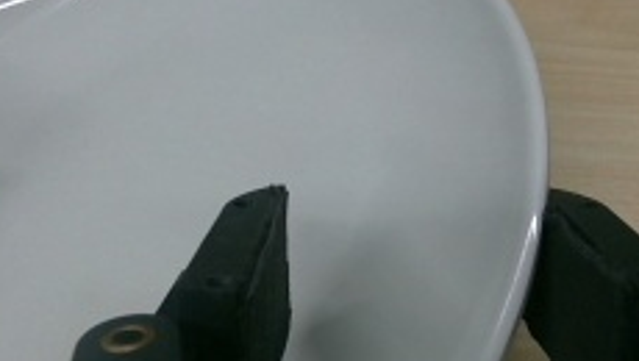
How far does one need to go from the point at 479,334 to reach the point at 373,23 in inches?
3.61

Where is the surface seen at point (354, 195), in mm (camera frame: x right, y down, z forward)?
(8, 3, 130)

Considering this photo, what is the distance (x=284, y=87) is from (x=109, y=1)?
0.078 meters

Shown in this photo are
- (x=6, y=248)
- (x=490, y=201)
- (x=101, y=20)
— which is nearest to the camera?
(x=490, y=201)

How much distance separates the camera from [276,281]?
84 mm

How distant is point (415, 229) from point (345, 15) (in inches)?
2.97

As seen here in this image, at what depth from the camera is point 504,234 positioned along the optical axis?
0.300 ft

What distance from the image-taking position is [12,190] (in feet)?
0.624

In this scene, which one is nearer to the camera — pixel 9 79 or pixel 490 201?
pixel 490 201

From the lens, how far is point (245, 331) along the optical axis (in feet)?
0.232

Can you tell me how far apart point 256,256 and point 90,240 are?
0.363 feet

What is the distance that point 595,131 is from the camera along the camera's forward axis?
159 millimetres

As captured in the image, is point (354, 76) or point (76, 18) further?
point (76, 18)

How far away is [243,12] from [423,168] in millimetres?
92

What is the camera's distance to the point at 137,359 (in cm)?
6.5

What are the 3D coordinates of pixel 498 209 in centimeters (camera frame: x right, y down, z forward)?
(2.9, 0.5, 9.5)

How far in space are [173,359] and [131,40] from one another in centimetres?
15.6

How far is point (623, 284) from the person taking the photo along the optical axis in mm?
68

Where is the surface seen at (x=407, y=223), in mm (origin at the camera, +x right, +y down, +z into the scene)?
(16, 8, 111)

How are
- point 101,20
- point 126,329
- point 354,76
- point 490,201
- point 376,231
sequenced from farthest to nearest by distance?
point 101,20, point 354,76, point 376,231, point 490,201, point 126,329

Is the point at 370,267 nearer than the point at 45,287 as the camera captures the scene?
Yes

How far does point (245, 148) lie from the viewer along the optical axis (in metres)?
0.169

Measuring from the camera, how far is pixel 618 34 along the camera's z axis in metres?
0.174
